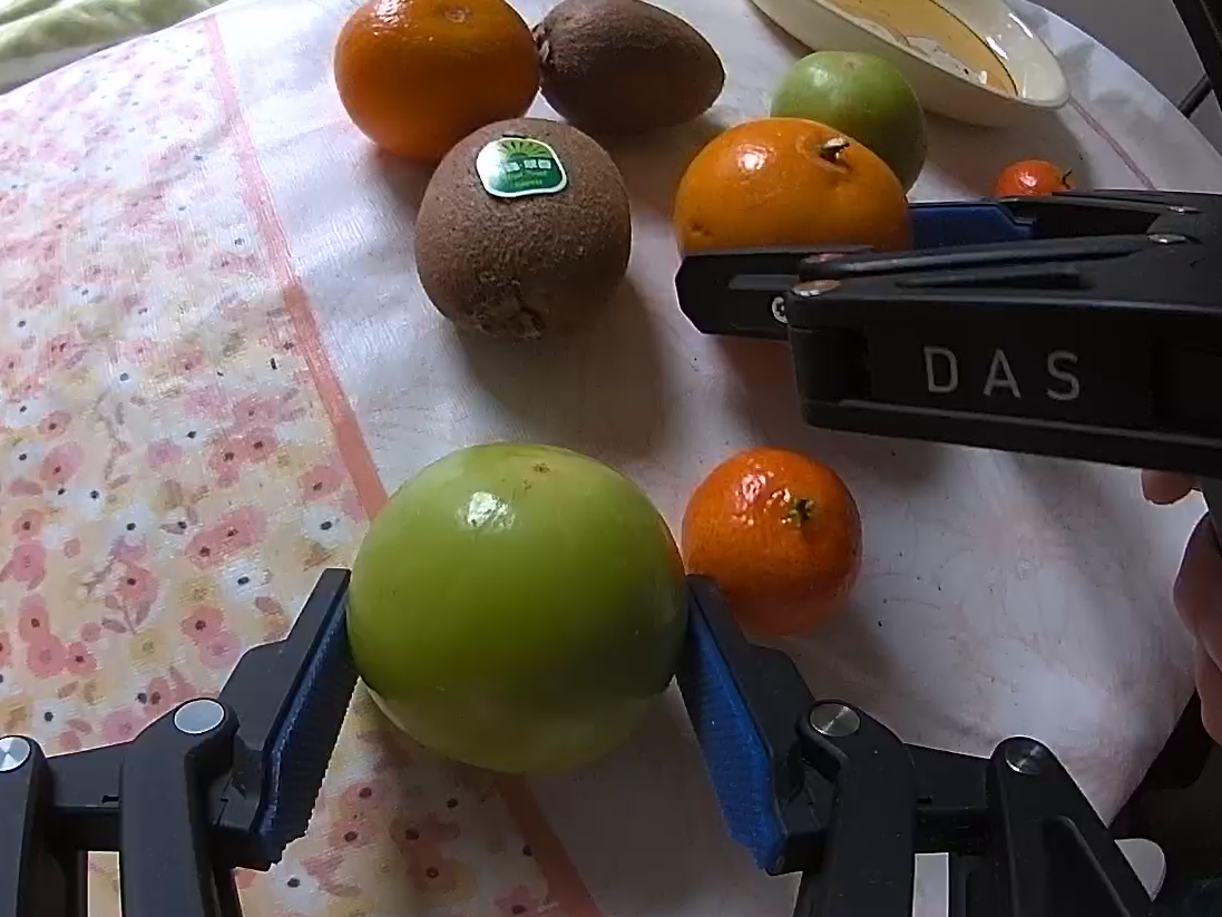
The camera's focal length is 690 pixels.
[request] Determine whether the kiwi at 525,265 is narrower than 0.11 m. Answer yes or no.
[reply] Yes.
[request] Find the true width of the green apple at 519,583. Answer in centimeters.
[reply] ~4.8 cm.
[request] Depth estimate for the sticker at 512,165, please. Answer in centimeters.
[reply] ~13.8 cm.
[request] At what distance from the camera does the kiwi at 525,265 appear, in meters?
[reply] ~0.133 m.
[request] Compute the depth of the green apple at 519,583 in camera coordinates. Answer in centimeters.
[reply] ~8.4 cm.
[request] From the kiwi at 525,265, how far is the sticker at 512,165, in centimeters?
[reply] ~2.4 cm.
